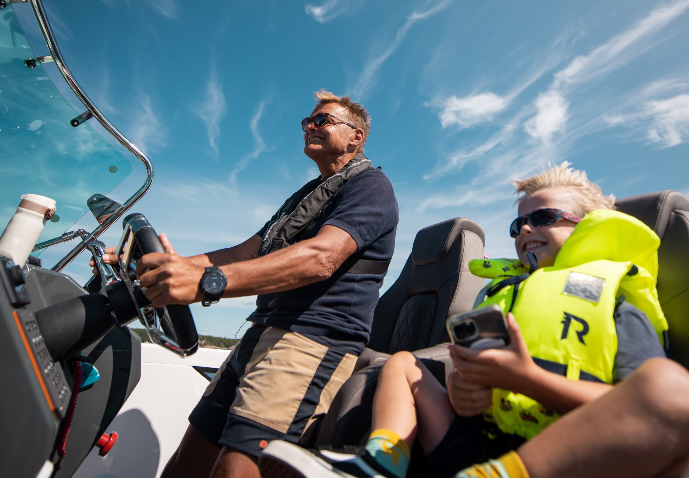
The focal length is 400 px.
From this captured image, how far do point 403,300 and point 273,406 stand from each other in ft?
5.31

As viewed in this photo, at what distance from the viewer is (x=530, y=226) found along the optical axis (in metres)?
1.35

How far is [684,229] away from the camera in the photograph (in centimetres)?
127

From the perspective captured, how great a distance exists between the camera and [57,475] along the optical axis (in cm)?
106

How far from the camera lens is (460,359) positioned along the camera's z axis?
0.96 m

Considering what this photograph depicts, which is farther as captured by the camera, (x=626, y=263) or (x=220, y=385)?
(x=220, y=385)

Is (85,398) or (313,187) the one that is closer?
(85,398)

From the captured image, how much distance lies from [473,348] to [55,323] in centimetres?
93

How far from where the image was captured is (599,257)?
3.88ft

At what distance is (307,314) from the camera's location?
1.41 meters

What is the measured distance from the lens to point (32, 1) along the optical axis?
4.33 feet

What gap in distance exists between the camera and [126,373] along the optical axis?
1.33 m

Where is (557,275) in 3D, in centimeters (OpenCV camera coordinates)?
(62, 11, 116)

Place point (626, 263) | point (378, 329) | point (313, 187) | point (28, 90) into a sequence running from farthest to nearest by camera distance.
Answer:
1. point (378, 329)
2. point (313, 187)
3. point (28, 90)
4. point (626, 263)

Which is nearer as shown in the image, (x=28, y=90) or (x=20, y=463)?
(x=20, y=463)

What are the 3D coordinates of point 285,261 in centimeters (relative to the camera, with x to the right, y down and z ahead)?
(-18, 7, 121)

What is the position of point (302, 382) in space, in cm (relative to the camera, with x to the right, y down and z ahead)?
(-14, 47, 132)

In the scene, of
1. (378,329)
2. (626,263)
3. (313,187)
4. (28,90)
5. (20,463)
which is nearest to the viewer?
(20,463)

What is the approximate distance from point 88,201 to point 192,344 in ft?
3.05

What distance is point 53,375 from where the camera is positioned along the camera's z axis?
0.83 meters

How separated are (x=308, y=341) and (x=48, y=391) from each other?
2.45 ft

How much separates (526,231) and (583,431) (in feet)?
2.41

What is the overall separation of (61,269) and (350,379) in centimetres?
117
